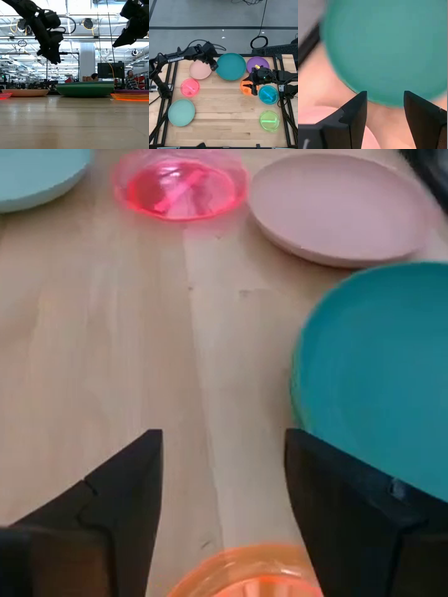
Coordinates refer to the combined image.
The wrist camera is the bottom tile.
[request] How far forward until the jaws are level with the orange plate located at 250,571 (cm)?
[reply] about 8.8cm
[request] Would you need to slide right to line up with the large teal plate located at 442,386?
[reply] yes
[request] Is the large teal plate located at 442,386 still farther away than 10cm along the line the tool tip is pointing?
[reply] yes
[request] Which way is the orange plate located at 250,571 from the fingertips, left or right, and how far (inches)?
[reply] 1.2in right
